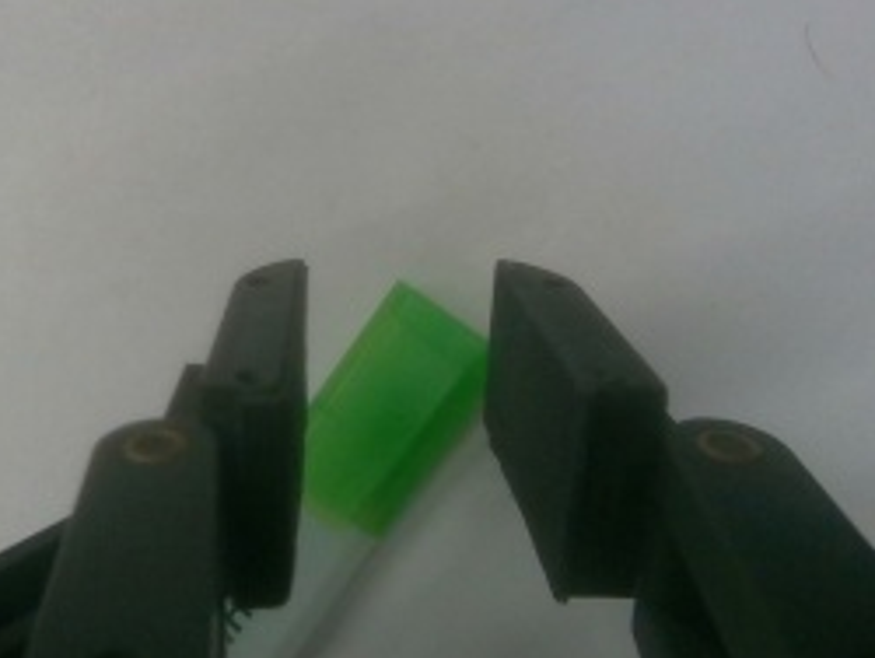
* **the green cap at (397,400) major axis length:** 4.4 centimetres.
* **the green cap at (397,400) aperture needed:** 2.6 centimetres.
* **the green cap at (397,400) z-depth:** 14.3 centimetres.
